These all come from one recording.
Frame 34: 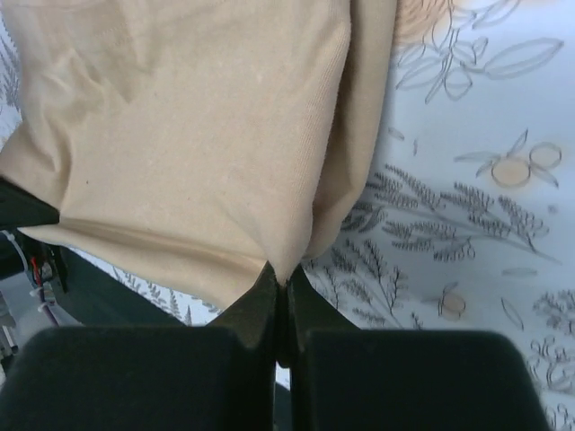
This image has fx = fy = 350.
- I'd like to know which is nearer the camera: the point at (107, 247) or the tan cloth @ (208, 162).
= tan cloth @ (208, 162)
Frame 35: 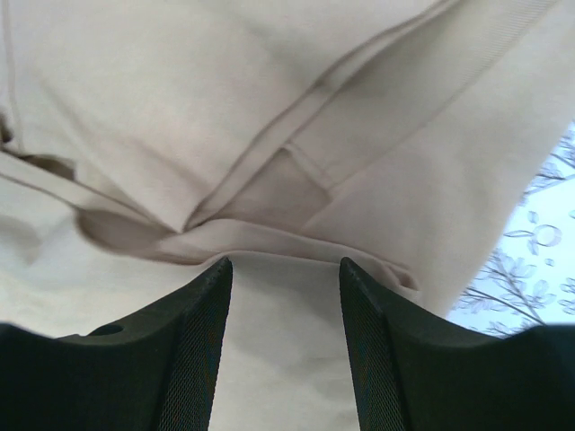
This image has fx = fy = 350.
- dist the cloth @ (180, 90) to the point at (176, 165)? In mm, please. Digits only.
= 34
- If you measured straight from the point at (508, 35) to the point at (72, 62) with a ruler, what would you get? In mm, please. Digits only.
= 183
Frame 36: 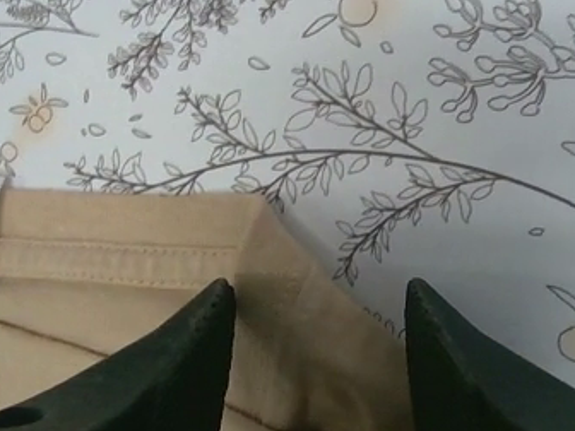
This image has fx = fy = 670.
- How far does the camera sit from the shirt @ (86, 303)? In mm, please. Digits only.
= 185
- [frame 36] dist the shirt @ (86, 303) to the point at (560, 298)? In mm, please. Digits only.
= 121
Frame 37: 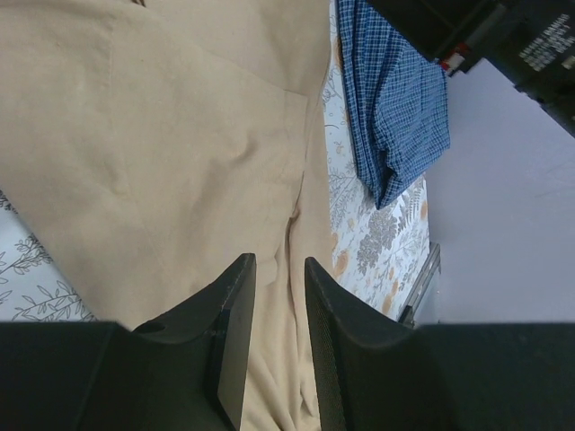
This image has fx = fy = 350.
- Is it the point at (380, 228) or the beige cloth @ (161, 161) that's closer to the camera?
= beige cloth @ (161, 161)
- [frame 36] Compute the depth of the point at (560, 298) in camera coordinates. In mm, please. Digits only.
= 142
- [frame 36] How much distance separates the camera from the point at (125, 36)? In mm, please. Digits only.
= 178
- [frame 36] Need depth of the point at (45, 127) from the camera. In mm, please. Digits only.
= 189
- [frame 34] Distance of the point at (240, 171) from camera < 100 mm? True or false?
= false
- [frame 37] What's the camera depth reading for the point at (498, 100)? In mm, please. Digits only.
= 569
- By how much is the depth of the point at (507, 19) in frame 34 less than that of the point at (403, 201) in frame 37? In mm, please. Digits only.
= 484
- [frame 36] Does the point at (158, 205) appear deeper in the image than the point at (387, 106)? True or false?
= true
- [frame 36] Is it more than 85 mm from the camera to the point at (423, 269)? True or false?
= true
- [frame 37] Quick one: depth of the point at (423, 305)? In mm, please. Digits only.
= 765
